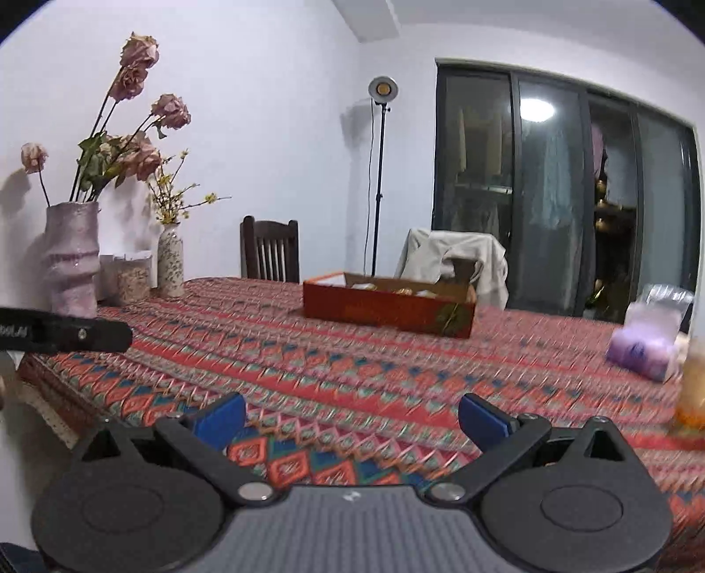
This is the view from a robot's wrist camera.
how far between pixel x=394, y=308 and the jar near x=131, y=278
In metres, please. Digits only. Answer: 0.592
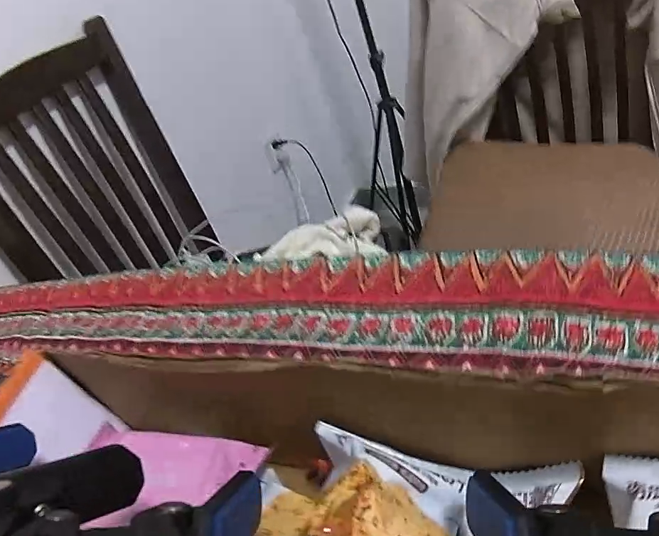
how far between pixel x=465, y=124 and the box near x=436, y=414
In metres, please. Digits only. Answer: 0.777
